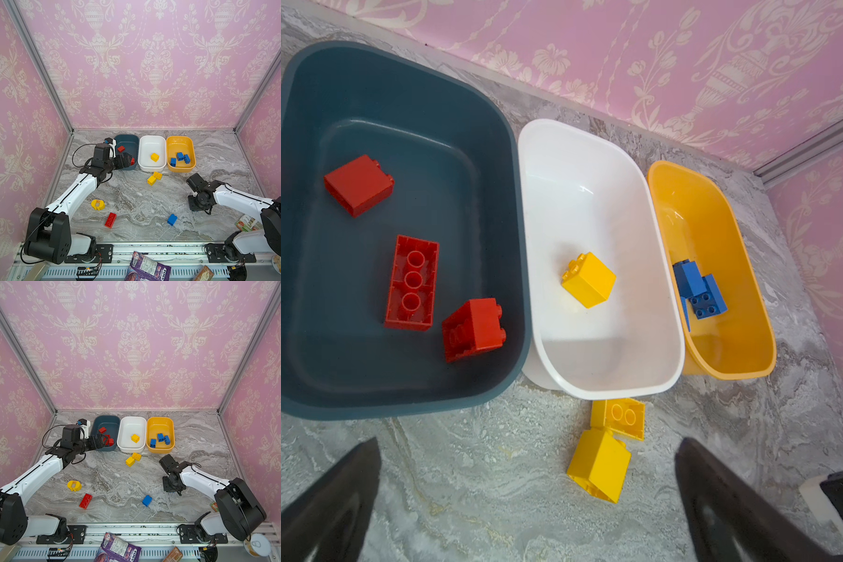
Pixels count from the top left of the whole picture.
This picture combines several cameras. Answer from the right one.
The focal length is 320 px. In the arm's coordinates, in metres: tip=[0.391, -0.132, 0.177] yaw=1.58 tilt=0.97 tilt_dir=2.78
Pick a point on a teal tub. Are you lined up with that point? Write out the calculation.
Teal tub: pixel (373, 145)
Going straight down, the gripper lands at: (416, 439)
Error right in the picture ≈ -0.069 m
Error up in the picture ≈ 0.220 m
Picture right, in the arm's axes = (cos(yaw), sin(yaw)) = (cos(1.58), sin(1.58)) = (-0.009, 1.000)
Picture up, in the arm's axes = (-sin(yaw), cos(yaw)) = (-1.000, -0.009)
Move = error right · picture right + error up · picture up = -0.069 · (-0.009, 1.000) + 0.220 · (-1.000, -0.009) = (-0.219, -0.071) m
Goal = tip + move = (0.391, -0.132) + (-0.219, -0.071) = (0.172, -0.203) m
Distance to move = √((-0.219)² + (-0.071)²) = 0.230 m
Lined up (within 0.02 m)? 0.230 ≥ 0.02, so no
